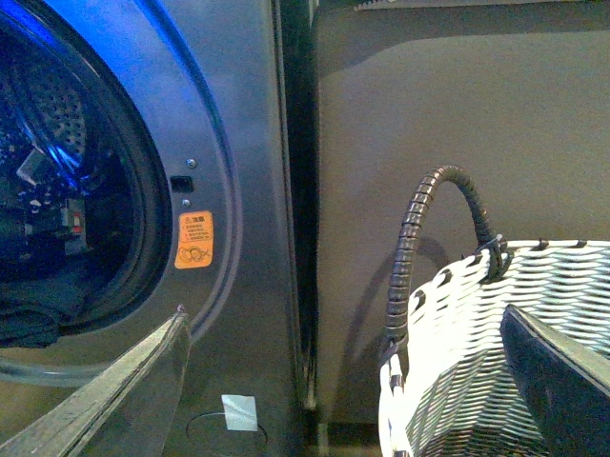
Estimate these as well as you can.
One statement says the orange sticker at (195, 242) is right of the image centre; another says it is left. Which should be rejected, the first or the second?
The first.

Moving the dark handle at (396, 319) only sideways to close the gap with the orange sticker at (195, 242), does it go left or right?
Left.

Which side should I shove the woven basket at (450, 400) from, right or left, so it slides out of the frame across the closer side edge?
Left.

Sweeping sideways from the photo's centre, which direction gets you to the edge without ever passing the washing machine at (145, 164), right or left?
Right.

